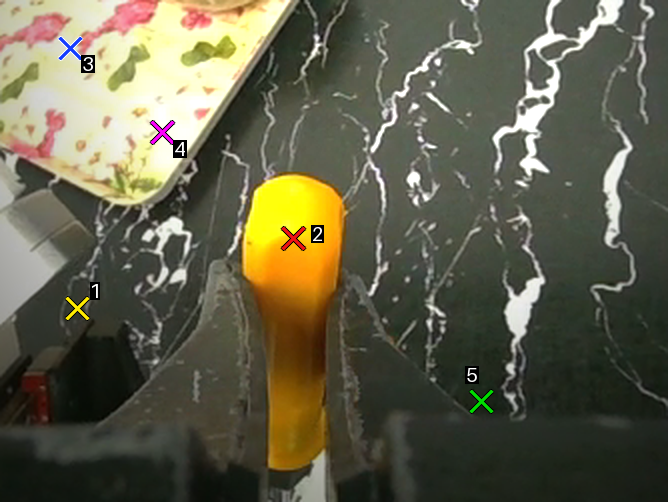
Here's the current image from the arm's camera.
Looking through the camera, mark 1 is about 422 millimeters away.
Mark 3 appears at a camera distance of 502 millimeters.
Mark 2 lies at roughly 119 millimeters from the camera.
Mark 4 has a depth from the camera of 448 millimeters.
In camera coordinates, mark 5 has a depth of 333 millimeters.
